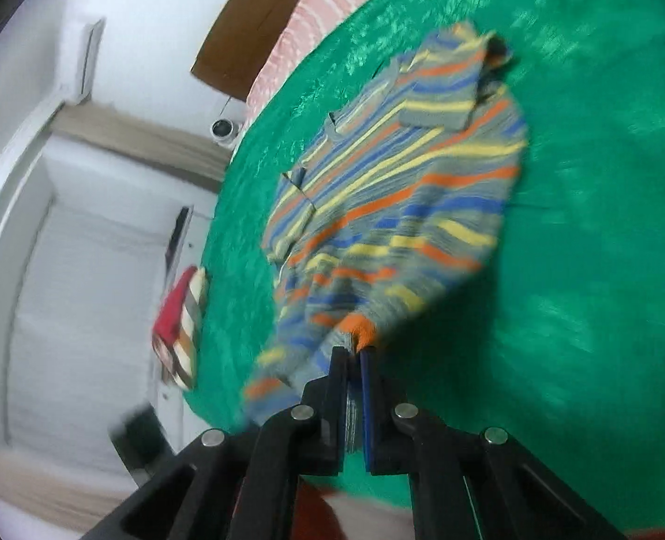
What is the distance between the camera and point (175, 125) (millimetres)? 2147
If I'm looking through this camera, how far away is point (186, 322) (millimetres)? 775
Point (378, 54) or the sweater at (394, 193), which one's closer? sweater at (394, 193)
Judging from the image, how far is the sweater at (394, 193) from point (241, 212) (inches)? 23.0
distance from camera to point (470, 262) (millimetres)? 185
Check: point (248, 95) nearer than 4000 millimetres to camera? yes
